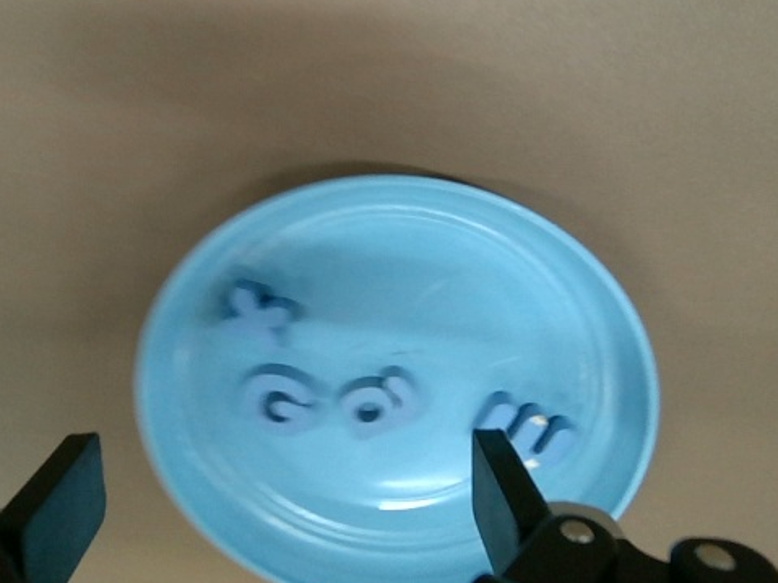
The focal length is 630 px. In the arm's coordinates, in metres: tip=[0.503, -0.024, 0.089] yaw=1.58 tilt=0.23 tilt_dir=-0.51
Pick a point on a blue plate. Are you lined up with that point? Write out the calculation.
Blue plate: at (363, 320)
Where the gripper would land: (325, 293)
Gap right in the picture: about 0.015 m
Gap up in the picture: about -0.011 m
Picture right, in the arm's axes = (cos(yaw), sin(yaw)) = (cos(1.58), sin(1.58)) = (-0.009, 1.000)
Picture up, in the arm's axes = (-sin(yaw), cos(yaw)) = (-1.000, -0.009)
Move = gap right * picture right + gap up * picture up = 0.015 * (-0.009, 1.000) + (-0.011) * (-1.000, -0.009) = (0.011, 0.015) m
Goal = tip + move = (0.503, -0.024) + (0.011, 0.015) = (0.514, -0.009) m
Length of the move = sqrt(0.011^2 + 0.015^2) = 0.019 m
Lined up (within 0.02 m)? 0.019 < 0.02, so yes
